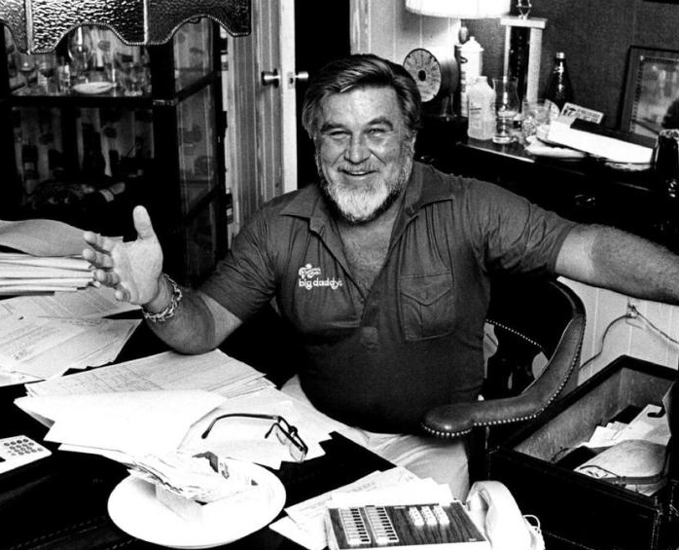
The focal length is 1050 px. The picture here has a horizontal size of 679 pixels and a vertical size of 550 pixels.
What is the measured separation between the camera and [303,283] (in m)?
2.29

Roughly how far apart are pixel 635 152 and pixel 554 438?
1087 millimetres

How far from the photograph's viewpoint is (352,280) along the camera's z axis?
227 centimetres

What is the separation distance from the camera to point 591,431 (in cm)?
231

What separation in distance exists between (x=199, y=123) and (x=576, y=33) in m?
1.32

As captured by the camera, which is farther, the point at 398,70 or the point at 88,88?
the point at 88,88

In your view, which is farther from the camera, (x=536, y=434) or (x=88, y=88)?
(x=88, y=88)

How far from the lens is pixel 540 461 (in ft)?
6.26

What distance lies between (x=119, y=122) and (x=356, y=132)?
143 cm

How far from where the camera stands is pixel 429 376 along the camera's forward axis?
2289mm

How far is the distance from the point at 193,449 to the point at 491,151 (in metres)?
1.67

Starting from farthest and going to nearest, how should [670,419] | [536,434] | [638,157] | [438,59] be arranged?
[438,59]
[638,157]
[536,434]
[670,419]

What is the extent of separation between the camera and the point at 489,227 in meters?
2.29

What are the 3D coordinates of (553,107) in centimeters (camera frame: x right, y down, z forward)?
(66, -52, 322)

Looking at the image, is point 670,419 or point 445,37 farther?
point 445,37

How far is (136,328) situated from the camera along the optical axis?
2344 mm

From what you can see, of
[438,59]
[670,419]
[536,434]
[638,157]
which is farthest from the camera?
[438,59]

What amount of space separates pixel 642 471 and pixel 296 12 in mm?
2986

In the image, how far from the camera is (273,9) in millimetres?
3496

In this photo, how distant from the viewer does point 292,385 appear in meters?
2.43

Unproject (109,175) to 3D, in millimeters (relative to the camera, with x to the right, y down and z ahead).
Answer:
(-798, -344, 3655)

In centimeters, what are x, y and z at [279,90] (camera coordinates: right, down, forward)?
(-20, -62, 353)

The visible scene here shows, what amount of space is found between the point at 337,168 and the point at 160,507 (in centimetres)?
97
